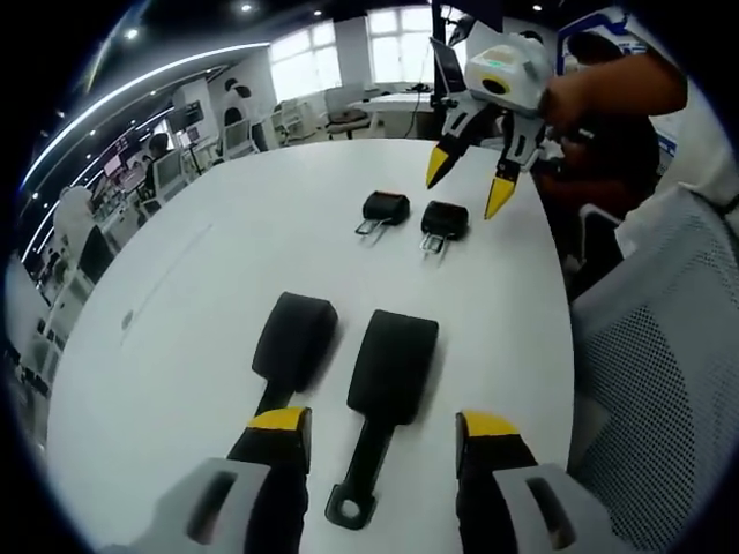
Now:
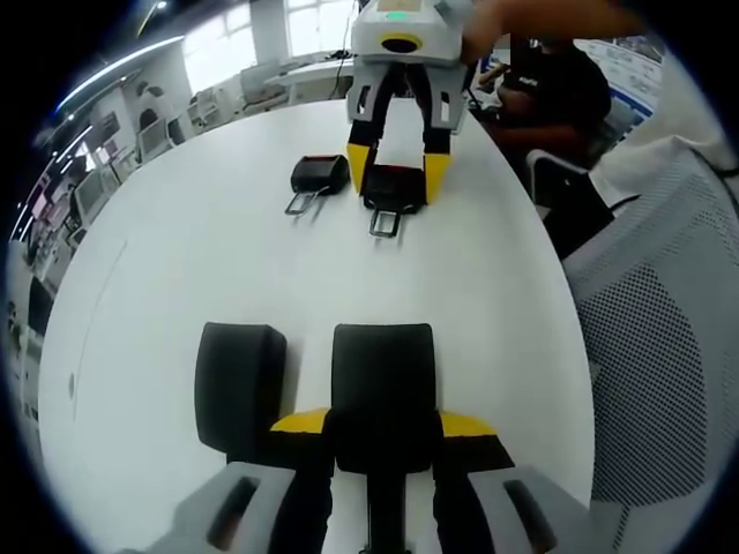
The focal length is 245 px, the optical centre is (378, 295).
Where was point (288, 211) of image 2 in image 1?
[357, 231]
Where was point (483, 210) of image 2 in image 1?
[511, 249]
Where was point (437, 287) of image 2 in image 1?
[457, 302]
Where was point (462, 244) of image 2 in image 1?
[486, 273]
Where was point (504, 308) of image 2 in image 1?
[507, 326]
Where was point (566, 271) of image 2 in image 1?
[571, 308]
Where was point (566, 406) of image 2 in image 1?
[547, 418]
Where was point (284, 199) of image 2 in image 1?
[354, 221]
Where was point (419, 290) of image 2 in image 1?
[443, 301]
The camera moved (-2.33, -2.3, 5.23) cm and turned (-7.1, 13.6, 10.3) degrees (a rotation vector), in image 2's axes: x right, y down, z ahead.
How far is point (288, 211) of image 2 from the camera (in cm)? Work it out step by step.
Same point in image 1: (357, 231)
Lens distortion: too large to triangulate
Depth ≈ 19.7 cm
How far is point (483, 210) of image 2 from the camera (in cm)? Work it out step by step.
Same point in image 1: (511, 249)
Lens distortion: too large to triangulate
Depth ≈ 20.4 cm
